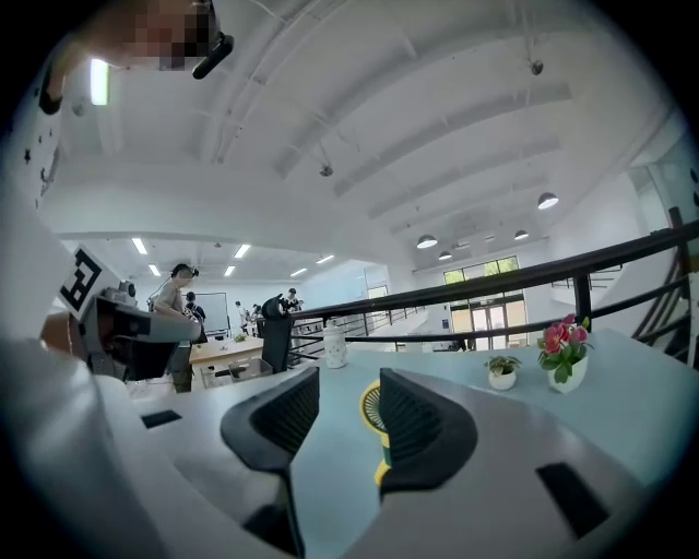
**Question:** does the surface at x=442, y=179 exceed 5.8 m in distance from the camera
Format: JSON
**Answer:** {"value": false}

**Question:** please estimate depth for the surface at x=377, y=180
(in metres) A rough figure will do. Format: JSON
**Answer:** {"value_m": 3.3}

**Question:** Distance of the surface at x=322, y=131 from the lens? (in metres) A rough figure will do. Format: JSON
**Answer:** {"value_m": 1.9}

**Question:** What's the depth of the surface at x=495, y=314 in this frame? (in metres) A rough figure will do. Format: JSON
**Answer:** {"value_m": 5.0}

**Question:** From where this photo was taken, how far away is the surface at x=450, y=312? (in metres) A rough figure will do. Format: JSON
**Answer:** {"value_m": 6.2}

**Question:** What's the distance to the surface at x=269, y=307 from the camera position? (in metres) A rough figure will do. Format: JSON
**Answer:** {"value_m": 1.1}

**Question:** Estimate how far from the lens the surface at x=472, y=204 is. (in metres) A rough figure will do. Format: JSON
**Answer:** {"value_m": 3.7}

**Question:** Distance between the surface at x=442, y=179 and the surface at x=269, y=307 please
(in metres) A rough figure will do. Format: JSON
**Answer:** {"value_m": 4.4}

